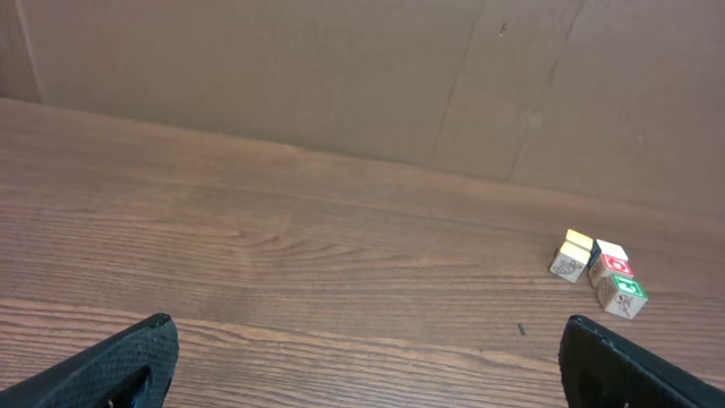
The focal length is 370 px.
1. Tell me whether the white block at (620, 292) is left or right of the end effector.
Looks like right.
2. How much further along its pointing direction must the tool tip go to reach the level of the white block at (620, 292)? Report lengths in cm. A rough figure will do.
Something like 23 cm.
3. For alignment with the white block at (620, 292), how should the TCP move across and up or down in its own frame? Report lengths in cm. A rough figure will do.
Move 27 cm to the right and 18 cm down.
